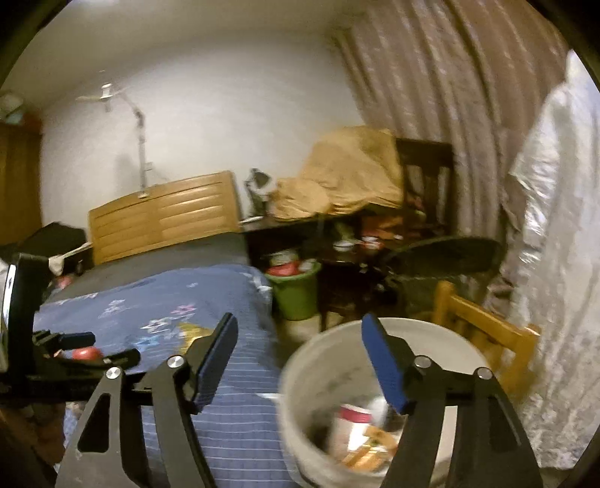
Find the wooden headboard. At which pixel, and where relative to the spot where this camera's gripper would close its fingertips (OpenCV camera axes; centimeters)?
[161,214], offset (-117.7, -38.7, 156.3)

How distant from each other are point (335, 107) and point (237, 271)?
1.99 metres

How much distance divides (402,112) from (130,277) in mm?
1976

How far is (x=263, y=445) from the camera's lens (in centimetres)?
16.0

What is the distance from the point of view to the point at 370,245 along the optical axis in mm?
1095

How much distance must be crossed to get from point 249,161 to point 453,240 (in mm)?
1757

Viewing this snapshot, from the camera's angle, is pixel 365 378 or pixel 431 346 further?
pixel 365 378

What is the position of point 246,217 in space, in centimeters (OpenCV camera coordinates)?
(-45.5, -32.4, 192.7)

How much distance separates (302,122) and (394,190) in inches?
49.24

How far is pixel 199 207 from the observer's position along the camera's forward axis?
1776 mm

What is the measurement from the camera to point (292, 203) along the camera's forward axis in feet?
5.06

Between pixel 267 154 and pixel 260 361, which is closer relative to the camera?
pixel 260 361

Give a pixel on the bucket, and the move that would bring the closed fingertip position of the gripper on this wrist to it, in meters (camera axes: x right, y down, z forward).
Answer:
[300,405], offset (0.000, 0.168, 0.136)

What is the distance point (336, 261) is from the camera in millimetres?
1006

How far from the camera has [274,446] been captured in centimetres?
16.1

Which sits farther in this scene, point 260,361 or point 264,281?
point 264,281

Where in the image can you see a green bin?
(296, 293)

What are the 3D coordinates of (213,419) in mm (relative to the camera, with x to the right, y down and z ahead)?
(-91, 174, 187)

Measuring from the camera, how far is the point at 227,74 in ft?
5.32

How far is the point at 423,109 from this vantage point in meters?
1.06

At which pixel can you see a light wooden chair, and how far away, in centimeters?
(484, 330), 29.0 centimeters

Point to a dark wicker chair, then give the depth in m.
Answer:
(446,259), 0.621 m

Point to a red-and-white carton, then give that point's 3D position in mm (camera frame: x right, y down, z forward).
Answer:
(351, 417), at (79, 247, 282)
